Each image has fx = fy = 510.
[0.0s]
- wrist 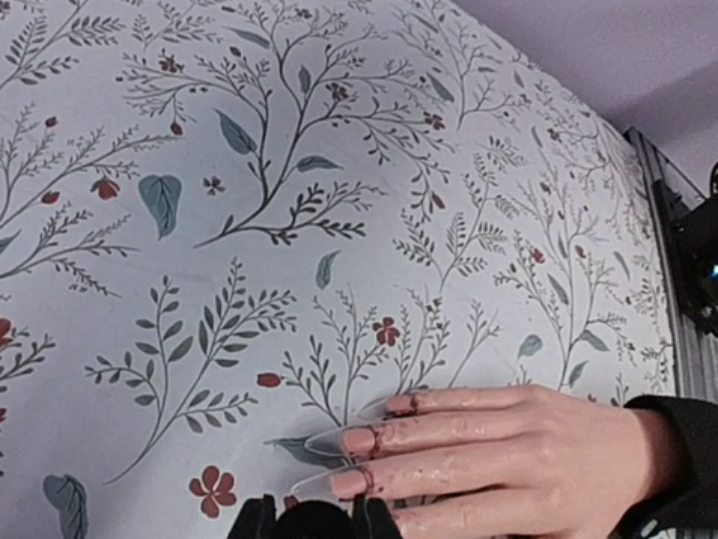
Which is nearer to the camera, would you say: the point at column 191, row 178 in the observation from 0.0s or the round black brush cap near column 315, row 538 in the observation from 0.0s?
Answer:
The round black brush cap near column 315, row 538 in the observation from 0.0s
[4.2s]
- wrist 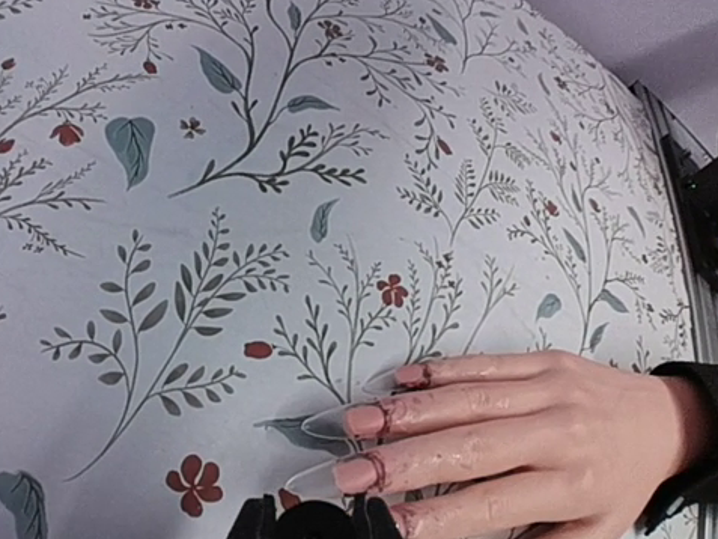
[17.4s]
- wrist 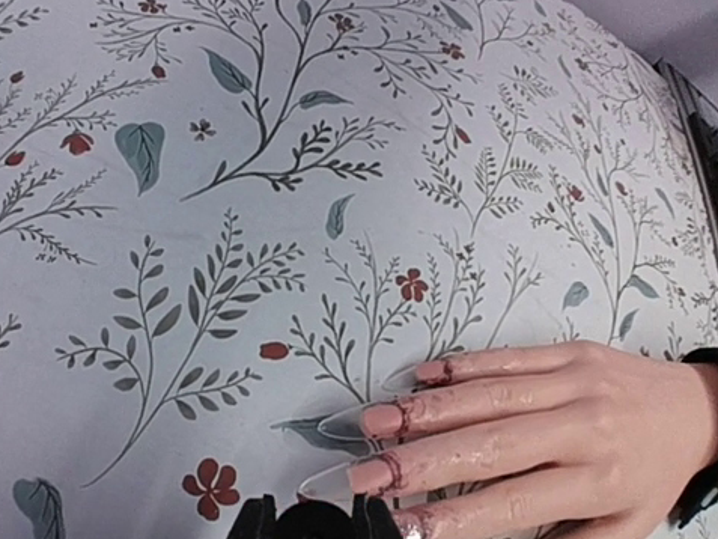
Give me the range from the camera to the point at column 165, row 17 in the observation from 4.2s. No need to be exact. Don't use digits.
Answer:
Two hundred thirteen millimetres
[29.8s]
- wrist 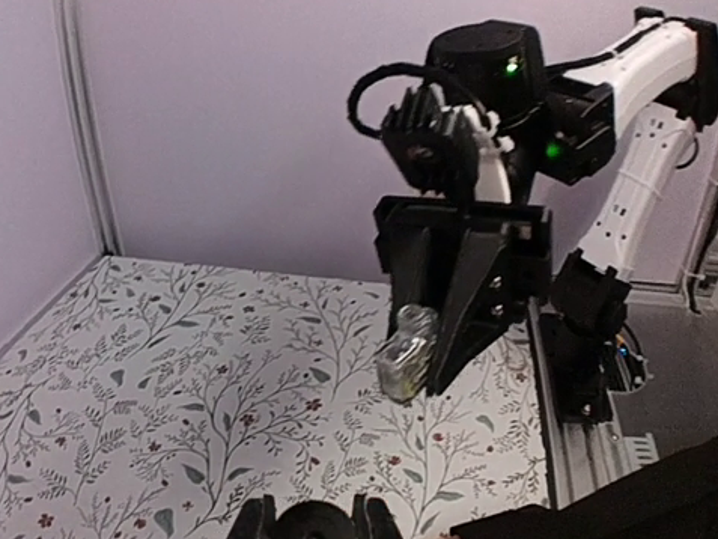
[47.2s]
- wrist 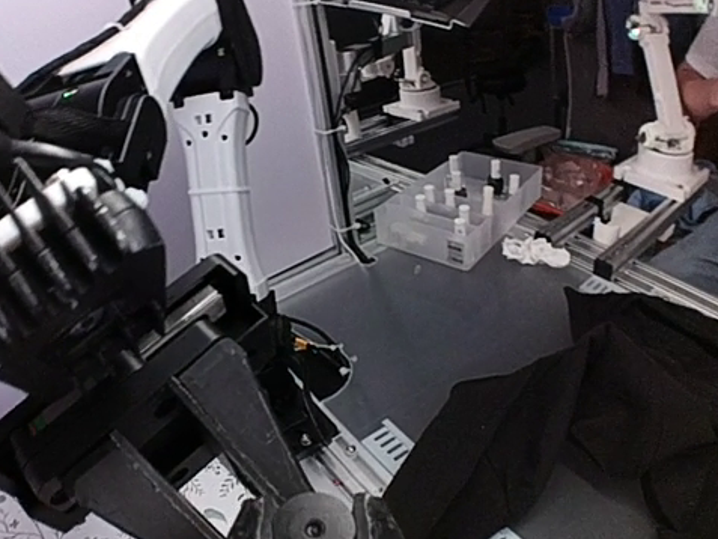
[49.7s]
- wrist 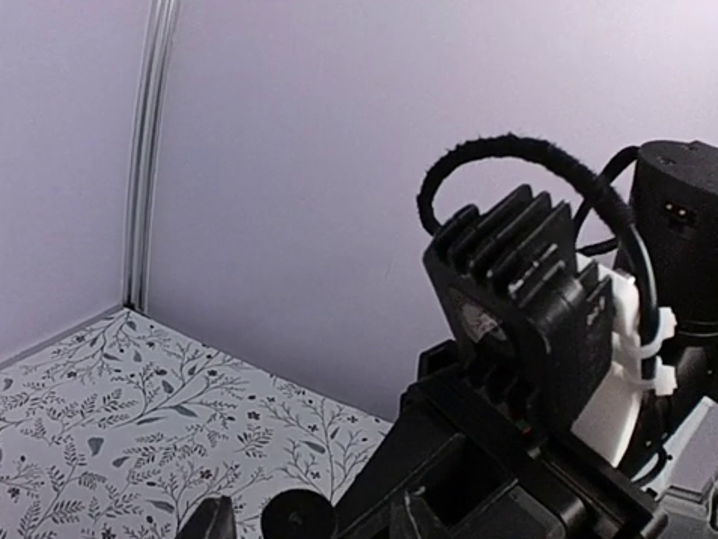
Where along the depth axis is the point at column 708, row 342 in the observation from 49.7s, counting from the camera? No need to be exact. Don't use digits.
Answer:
One hundred sixty-one millimetres
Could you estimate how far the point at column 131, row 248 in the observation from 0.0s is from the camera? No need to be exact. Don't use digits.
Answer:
One hundred eighty-eight millimetres
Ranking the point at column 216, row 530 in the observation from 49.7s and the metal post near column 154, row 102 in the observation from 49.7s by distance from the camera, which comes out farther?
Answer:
The metal post near column 154, row 102 in the observation from 49.7s
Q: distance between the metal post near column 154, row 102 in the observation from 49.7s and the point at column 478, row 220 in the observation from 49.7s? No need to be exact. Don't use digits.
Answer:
Seven hundred fifty-nine millimetres
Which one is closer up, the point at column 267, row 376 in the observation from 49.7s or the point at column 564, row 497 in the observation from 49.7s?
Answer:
The point at column 564, row 497 in the observation from 49.7s
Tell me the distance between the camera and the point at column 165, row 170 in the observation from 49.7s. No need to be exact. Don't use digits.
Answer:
Seven hundred sixty-nine millimetres
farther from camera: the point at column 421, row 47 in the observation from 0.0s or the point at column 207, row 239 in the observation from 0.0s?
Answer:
The point at column 421, row 47 in the observation from 0.0s
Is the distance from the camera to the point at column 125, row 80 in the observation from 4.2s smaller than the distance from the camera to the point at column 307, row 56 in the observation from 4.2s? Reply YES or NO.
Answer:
YES
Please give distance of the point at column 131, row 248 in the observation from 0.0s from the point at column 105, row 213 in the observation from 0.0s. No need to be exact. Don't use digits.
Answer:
Twenty millimetres
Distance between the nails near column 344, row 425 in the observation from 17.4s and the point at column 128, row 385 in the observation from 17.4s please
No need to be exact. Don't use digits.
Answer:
Sixty-five millimetres
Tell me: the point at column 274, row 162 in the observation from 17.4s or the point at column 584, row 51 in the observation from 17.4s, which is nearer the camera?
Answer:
The point at column 274, row 162 in the observation from 17.4s
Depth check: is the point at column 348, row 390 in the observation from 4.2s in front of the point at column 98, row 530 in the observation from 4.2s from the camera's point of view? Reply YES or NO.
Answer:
NO
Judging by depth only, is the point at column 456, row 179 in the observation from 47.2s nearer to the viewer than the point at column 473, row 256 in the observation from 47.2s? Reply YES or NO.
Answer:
NO
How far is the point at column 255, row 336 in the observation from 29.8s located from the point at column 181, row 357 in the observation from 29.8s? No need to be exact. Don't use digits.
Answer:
One hundred millimetres
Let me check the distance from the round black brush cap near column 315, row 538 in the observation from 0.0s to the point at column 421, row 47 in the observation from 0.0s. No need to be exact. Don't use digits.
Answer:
Four hundred four millimetres
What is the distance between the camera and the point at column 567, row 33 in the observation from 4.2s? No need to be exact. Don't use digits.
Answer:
Five hundred forty-two millimetres
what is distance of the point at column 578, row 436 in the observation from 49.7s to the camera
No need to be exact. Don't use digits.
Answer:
One hundred thirty-nine millimetres
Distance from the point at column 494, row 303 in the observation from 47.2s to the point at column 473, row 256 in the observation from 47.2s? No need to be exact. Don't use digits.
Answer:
Ninety-six millimetres
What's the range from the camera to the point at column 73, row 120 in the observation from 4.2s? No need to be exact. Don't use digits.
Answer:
One hundred sixty-four millimetres
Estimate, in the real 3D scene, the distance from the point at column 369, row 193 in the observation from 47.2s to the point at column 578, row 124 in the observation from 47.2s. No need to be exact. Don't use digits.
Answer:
Eight hundred ninety-three millimetres
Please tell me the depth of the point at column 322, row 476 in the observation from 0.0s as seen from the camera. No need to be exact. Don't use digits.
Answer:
One hundred seventy-nine millimetres
